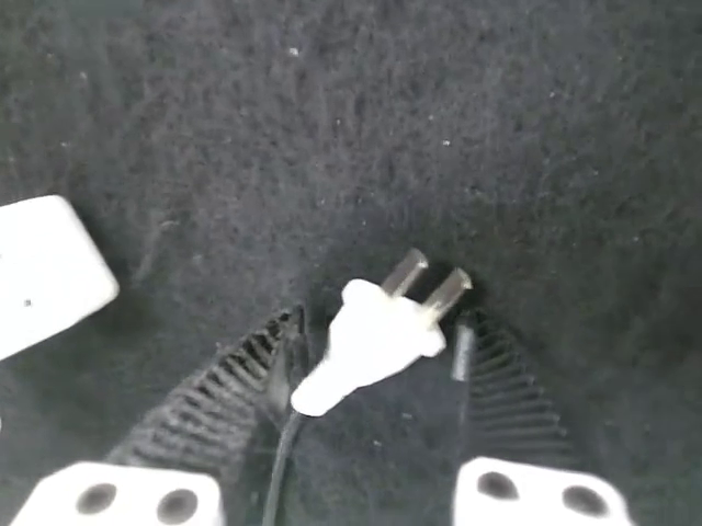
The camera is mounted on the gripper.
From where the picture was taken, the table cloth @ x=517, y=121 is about 10.1 centimeters away.
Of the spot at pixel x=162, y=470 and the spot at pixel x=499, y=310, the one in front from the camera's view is the spot at pixel x=162, y=470.
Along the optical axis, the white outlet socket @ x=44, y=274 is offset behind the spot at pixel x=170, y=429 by 2.4 centimeters.
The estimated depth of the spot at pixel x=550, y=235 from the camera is 10.7 centimeters.
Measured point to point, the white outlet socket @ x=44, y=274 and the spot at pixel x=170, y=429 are 5.1 centimeters apart.
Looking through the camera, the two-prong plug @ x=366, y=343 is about 11.4 centimeters away.
